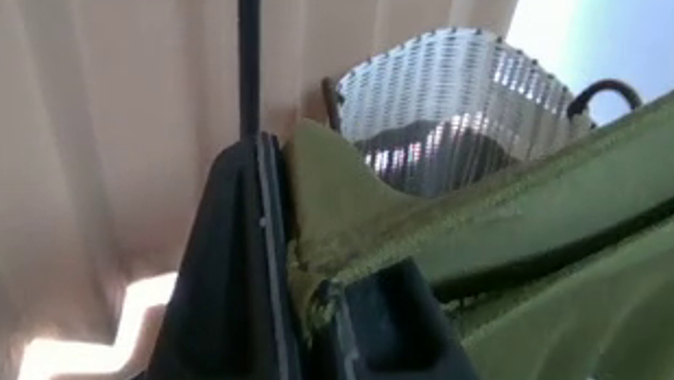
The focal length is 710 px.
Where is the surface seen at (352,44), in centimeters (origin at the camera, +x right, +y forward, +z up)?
(2.0, 115.6, 23.2)

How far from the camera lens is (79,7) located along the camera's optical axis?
0.794 metres

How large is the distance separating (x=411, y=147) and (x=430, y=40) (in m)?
0.174

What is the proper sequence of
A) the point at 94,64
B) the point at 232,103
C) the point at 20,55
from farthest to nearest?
the point at 232,103 > the point at 94,64 > the point at 20,55

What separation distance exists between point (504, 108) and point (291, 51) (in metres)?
0.318

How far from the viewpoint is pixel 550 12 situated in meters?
1.441

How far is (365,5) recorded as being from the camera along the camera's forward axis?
1.124 m

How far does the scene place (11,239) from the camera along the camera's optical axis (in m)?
0.906

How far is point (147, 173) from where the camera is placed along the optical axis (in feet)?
3.330

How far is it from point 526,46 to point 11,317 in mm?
1093

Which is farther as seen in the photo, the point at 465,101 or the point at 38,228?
the point at 465,101

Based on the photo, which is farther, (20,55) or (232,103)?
(232,103)

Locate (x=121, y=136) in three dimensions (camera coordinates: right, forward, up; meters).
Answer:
(-0.295, 0.947, 0.074)

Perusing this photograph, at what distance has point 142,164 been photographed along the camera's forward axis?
100.2 cm

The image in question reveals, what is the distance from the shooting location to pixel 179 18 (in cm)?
87.6

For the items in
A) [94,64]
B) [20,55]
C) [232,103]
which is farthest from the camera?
[232,103]

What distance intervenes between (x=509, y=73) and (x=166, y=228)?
0.556 metres

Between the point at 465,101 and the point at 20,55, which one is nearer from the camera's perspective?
the point at 20,55

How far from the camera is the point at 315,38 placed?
1.084m

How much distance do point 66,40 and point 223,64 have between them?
244 mm

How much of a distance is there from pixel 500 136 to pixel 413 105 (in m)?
0.133

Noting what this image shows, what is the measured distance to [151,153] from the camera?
3.272 feet

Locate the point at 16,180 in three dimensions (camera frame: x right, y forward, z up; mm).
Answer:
(-394, 837, 13)
